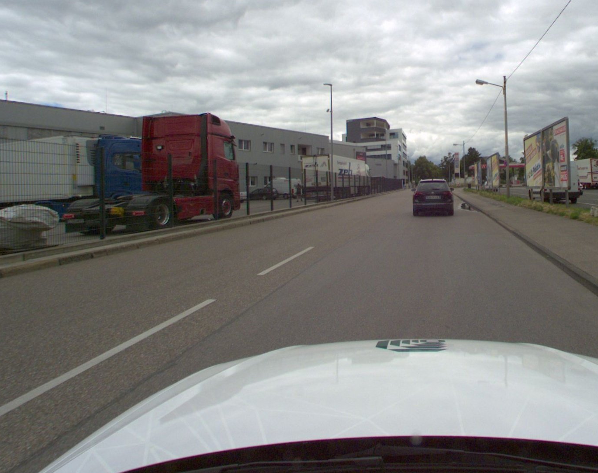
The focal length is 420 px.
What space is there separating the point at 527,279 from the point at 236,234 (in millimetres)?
9249

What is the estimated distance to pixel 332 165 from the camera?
33390mm

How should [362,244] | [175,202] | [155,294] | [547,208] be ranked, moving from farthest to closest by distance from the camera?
[547,208], [175,202], [362,244], [155,294]

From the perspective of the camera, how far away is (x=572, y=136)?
13.2 metres

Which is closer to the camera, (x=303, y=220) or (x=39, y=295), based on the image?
(x=39, y=295)

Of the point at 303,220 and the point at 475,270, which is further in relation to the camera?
the point at 303,220

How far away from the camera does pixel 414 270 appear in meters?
7.12

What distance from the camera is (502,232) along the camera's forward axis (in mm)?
11180

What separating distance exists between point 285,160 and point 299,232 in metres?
50.3

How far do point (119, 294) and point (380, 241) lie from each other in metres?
5.96

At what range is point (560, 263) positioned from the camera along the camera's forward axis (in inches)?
258

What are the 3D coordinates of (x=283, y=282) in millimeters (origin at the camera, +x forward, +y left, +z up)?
(6911, 174, -682)

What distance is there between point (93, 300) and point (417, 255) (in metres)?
5.37

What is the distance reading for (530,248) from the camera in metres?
8.44

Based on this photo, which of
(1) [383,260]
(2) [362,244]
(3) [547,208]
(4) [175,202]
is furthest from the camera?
(3) [547,208]

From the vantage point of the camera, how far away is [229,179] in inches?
684

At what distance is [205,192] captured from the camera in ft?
56.6

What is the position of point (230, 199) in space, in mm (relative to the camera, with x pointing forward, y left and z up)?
(17029, 2404, 1426)

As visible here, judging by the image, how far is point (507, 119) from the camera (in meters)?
25.6

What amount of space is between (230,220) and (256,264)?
7976mm

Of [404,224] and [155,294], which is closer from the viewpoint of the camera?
[155,294]

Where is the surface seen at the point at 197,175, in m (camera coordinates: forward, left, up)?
(15.74, 3.32, 2.13)

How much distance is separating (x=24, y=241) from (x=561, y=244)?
10788 millimetres
